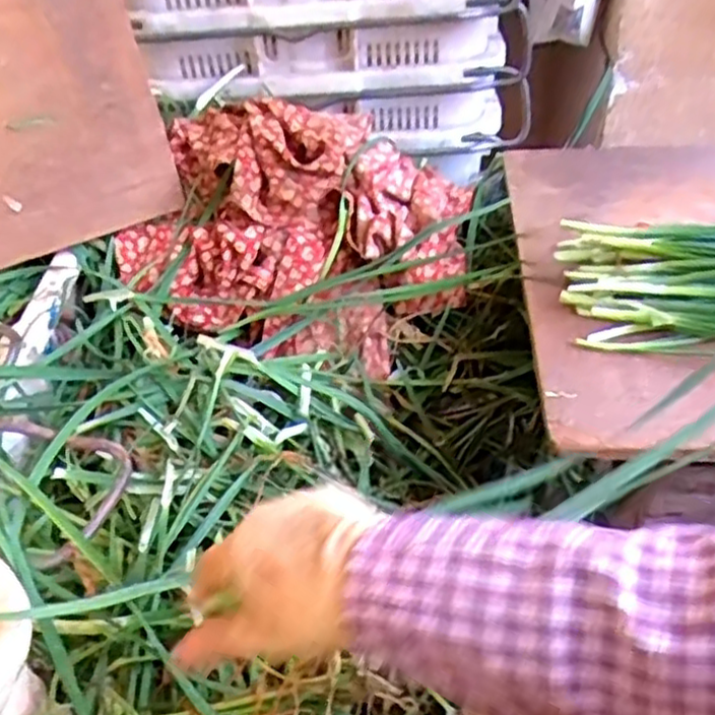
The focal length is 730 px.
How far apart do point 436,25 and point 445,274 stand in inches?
12.44

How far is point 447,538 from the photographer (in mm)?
325

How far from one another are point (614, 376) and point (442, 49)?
0.501 m

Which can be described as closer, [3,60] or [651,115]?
[3,60]

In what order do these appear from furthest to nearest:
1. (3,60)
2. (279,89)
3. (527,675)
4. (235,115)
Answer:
(279,89) → (235,115) → (3,60) → (527,675)

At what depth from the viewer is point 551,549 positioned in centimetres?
30.3

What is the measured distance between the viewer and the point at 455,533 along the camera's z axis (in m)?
0.328

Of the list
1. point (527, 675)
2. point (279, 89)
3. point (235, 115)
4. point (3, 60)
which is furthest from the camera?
point (279, 89)

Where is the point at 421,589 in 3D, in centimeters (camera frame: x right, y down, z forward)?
(2.7, 9.7, 30.8)

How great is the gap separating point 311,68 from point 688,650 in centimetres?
76.0

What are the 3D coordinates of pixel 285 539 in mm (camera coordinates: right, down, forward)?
(-35, 89, 358)

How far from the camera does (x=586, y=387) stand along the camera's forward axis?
52.0 centimetres

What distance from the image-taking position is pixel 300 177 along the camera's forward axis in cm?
69.1

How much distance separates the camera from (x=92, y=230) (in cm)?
72.0

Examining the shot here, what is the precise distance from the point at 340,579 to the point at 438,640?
0.050m

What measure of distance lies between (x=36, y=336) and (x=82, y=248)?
0.134 metres

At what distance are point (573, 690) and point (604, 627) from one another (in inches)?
1.19

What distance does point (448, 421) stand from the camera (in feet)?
2.328

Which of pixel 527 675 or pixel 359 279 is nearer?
pixel 527 675

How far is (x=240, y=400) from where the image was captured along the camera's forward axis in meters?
0.623

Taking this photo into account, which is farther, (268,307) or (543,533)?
(268,307)

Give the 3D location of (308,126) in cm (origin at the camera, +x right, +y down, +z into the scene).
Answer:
(-4.9, -22.8, 72.4)

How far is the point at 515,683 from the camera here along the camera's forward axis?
0.970 feet
